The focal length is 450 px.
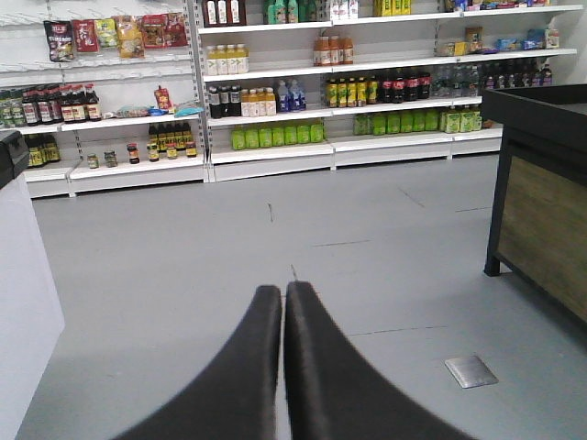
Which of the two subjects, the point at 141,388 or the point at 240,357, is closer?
the point at 240,357

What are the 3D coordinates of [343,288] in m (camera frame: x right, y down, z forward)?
(0.237, 0.351, 1.818)

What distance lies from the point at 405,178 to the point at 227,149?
1295 millimetres

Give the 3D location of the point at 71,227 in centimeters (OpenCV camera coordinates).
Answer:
(-118.2, 15.1, 254.2)

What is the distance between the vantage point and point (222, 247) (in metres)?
2.21

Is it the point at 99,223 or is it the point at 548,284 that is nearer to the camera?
the point at 548,284

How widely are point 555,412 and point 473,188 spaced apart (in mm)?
1752

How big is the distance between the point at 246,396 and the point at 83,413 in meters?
1.45

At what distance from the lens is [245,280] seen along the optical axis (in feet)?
6.30

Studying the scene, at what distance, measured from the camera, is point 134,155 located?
3083mm

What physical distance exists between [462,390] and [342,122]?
2515 millimetres

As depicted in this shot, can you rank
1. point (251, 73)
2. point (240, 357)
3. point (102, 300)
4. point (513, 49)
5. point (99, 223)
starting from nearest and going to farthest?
point (240, 357), point (102, 300), point (99, 223), point (251, 73), point (513, 49)

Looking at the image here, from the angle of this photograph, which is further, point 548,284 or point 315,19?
point 315,19

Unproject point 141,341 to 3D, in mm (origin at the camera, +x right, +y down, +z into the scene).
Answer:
(-492, 487, 1576)

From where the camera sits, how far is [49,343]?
1015 millimetres

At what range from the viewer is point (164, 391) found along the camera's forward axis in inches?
53.26

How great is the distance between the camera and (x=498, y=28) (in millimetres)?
3449

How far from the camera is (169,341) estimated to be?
1564 millimetres

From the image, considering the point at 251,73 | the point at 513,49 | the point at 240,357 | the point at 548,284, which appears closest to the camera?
the point at 240,357

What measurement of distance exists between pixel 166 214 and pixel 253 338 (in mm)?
2641

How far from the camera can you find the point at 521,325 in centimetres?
155.5

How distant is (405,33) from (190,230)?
218.0 cm

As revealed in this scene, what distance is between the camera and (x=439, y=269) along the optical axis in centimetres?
191.8
